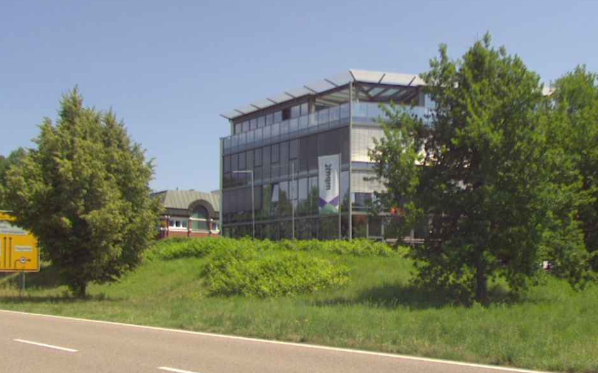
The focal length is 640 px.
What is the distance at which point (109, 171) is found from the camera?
30.8 metres

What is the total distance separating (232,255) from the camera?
3623 cm

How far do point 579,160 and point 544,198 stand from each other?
8.30 feet

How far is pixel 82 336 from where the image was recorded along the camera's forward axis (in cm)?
1479

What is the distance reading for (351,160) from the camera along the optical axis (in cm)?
4816

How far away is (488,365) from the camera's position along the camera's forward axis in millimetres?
9263

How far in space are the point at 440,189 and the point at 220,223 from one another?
5417cm

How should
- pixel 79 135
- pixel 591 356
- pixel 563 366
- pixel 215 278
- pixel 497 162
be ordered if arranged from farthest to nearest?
pixel 215 278 → pixel 79 135 → pixel 497 162 → pixel 591 356 → pixel 563 366

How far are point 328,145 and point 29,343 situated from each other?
126 ft

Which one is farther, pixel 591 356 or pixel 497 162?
pixel 497 162

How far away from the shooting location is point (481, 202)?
22570 millimetres

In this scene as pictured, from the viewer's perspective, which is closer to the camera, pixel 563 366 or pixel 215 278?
pixel 563 366

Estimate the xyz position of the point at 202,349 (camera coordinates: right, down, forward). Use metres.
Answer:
(-1.81, 2.96, 11.78)

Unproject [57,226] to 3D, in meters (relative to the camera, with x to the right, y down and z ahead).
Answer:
(-10.82, 1.77, 29.01)

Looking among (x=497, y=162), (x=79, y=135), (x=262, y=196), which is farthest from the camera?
(x=262, y=196)

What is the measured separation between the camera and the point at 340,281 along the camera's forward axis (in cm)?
2955

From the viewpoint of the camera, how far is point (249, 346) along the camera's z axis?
40.0ft

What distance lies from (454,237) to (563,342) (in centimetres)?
1223

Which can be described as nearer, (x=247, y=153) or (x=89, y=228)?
(x=89, y=228)

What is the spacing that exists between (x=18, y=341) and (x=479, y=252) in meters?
14.7

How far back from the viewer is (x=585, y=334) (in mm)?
12684

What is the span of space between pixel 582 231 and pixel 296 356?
16.6 m

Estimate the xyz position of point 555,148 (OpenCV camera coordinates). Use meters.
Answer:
(9.04, -1.31, 22.52)
